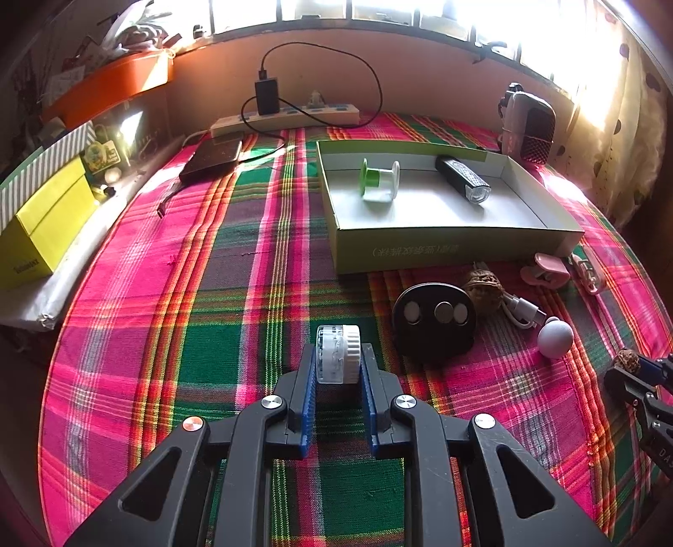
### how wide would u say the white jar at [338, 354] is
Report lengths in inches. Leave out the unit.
0.7

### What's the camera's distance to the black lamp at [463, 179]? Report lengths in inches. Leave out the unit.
8.4

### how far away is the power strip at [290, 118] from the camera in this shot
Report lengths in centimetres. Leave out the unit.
35.8

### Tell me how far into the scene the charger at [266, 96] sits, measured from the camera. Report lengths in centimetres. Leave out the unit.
33.9

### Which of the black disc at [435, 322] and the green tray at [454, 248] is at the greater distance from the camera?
green tray

